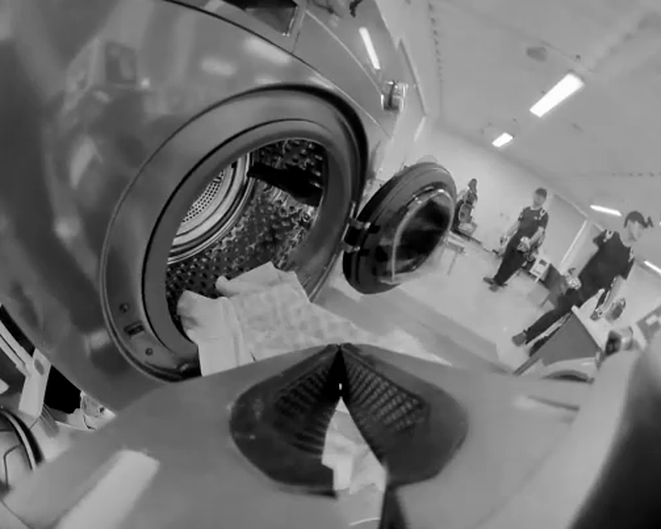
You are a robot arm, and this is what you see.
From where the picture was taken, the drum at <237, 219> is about 64.0 cm away.
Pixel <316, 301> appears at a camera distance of 55.3 cm.
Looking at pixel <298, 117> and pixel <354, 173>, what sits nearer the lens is pixel <298, 117>.
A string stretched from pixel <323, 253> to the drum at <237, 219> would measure 36.9 cm.
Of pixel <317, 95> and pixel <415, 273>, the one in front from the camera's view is pixel <317, 95>.
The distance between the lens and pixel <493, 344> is 130.9 cm.
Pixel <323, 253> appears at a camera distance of 48.4 cm.
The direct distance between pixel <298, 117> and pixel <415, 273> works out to 66.8 cm.
